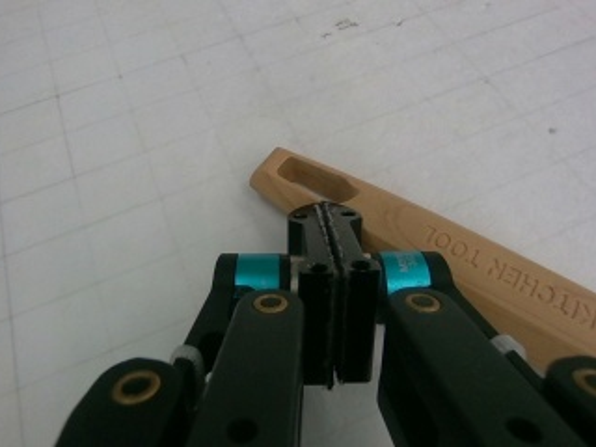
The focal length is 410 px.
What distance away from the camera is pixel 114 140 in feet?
0.438

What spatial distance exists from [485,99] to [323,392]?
109 millimetres

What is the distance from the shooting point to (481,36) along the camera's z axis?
15.3 cm

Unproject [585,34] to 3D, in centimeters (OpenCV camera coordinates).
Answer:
(10.6, -7.0, 15.3)

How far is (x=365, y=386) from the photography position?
9.4 centimetres

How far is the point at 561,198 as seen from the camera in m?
0.120

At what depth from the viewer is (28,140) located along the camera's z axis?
0.440ft

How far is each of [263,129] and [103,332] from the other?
78 millimetres

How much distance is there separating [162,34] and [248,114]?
56 millimetres

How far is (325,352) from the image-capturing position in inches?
3.01

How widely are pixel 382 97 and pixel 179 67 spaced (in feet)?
0.247

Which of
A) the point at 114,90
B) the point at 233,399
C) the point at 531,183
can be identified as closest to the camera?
the point at 233,399

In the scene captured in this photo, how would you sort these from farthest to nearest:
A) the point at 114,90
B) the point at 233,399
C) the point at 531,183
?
the point at 114,90 > the point at 531,183 > the point at 233,399

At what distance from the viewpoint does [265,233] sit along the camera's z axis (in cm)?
11.6

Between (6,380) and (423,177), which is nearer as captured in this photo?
(6,380)

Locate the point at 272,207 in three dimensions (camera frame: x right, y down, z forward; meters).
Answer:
(-0.007, -0.005, 0.118)

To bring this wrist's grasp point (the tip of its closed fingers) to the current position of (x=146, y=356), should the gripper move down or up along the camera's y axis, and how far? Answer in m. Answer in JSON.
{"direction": "down", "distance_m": 0.028}

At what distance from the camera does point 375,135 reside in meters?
0.132

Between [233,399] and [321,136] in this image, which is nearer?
[233,399]

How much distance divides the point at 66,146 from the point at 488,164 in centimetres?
13.7

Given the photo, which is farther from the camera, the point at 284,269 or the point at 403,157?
the point at 403,157

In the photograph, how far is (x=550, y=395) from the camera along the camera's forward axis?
0.179 ft

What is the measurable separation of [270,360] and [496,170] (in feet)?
0.331

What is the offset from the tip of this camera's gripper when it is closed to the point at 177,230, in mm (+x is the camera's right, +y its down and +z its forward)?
(-39, -4, 5)

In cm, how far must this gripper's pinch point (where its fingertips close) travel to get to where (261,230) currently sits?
1.6

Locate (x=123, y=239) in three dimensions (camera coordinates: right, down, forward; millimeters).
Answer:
(-51, 5, 116)

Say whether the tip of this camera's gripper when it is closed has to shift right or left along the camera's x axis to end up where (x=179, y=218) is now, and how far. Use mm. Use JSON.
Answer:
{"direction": "left", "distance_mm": 39}
